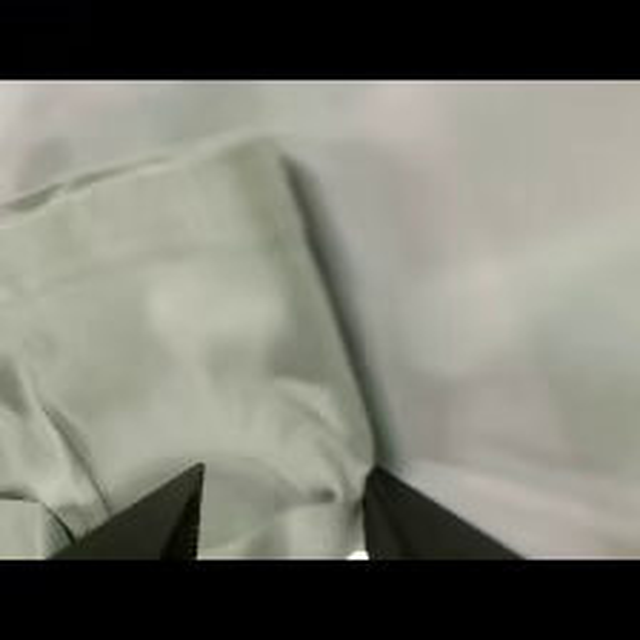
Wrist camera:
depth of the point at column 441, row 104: 0.130 meters
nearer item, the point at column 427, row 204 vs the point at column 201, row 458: the point at column 427, row 204
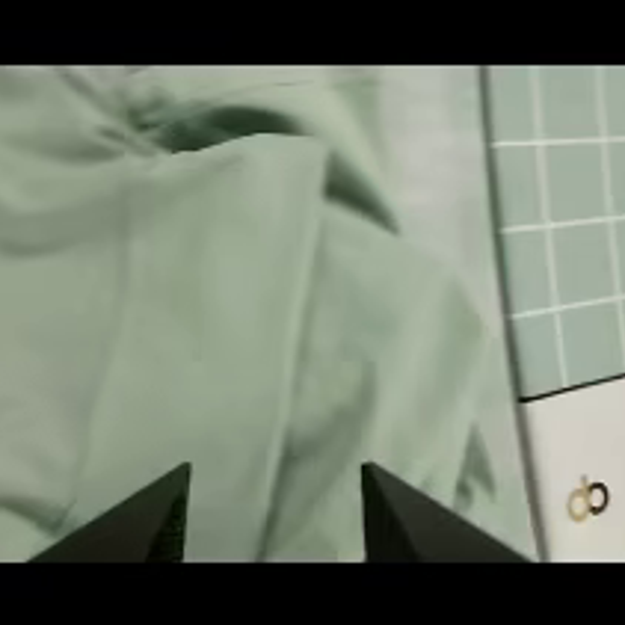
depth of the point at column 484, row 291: 0.401 meters
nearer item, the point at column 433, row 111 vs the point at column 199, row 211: the point at column 199, row 211
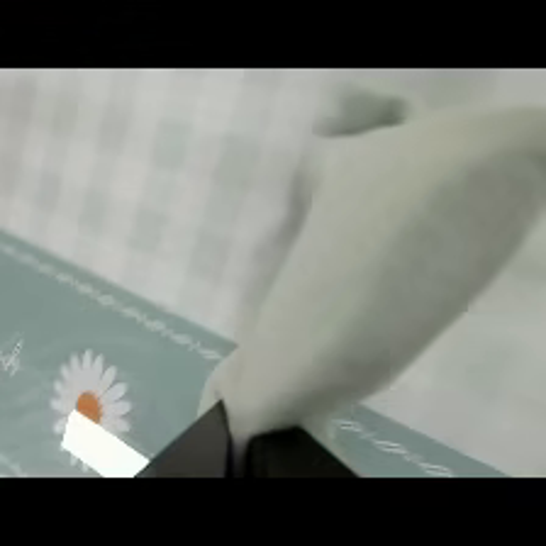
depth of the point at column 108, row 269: 0.577 meters
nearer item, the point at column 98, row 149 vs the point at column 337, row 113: the point at column 337, row 113
